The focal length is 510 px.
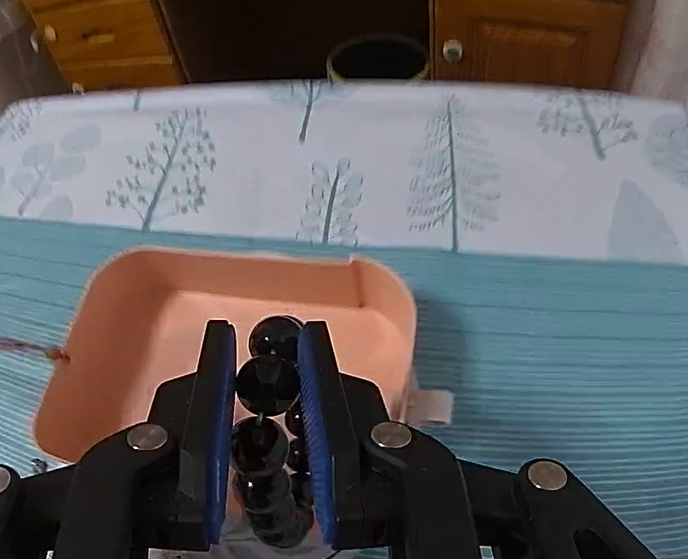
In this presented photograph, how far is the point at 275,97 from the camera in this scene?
16.10 inches

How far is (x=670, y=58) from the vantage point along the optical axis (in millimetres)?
581

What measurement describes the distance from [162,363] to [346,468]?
0.241m

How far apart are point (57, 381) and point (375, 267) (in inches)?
6.91

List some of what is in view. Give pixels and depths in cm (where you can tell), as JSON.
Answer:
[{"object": "pink tray", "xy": [375, 301], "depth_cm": 28.7}, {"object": "black bead bracelet", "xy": [264, 380]}]

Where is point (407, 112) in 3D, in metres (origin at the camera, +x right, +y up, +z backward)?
(0.052, 0.129, -0.384)

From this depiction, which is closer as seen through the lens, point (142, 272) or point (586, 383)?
point (586, 383)

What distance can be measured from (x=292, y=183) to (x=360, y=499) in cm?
30.5

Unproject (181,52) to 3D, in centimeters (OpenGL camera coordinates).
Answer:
(-31.8, 45.5, -91.4)

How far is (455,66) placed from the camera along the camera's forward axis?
0.837m

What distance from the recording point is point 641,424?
24.7 centimetres

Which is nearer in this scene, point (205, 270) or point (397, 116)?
point (205, 270)

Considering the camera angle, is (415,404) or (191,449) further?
(415,404)

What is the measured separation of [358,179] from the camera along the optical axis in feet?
1.156

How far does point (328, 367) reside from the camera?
0.101 meters

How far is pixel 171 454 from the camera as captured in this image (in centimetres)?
7.2

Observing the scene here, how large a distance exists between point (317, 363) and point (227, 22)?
1075 millimetres

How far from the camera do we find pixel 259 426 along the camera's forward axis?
0.384 ft
